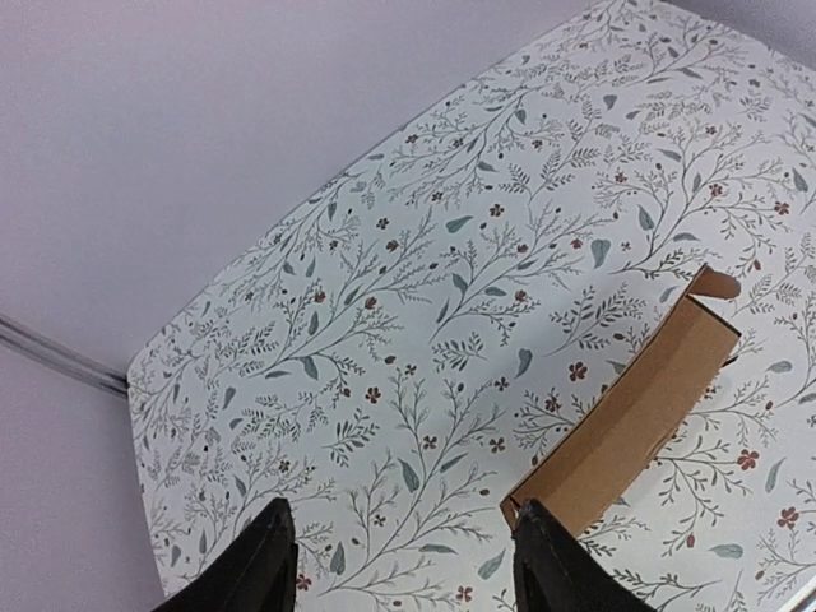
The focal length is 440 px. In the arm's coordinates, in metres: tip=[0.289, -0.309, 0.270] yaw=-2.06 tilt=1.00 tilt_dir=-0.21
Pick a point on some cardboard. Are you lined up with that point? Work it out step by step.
Cardboard: at (602, 455)
Where the gripper would land if lowered straight down: (538, 516)
Offset right in the picture ≈ 0.053 m
Offset up in the picture ≈ 0.033 m
Picture right, in the arm's axes = (cos(yaw), sin(yaw)) = (cos(-2.06), sin(-2.06)) = (-0.470, -0.883)
Picture up, in the arm's axes = (-sin(yaw), cos(yaw)) = (0.883, -0.470)
Move = offset right × picture right + offset up × picture up = 0.053 × (-0.470, -0.883) + 0.033 × (0.883, -0.470) = (0.004, -0.062) m
Goal = tip + move = (0.289, -0.309) + (0.004, -0.062) = (0.293, -0.371) m
Length of the move = √(0.004² + (-0.062)²) = 0.062 m
Lined up (within 0.02 m)? 0.062 ≥ 0.02, so no
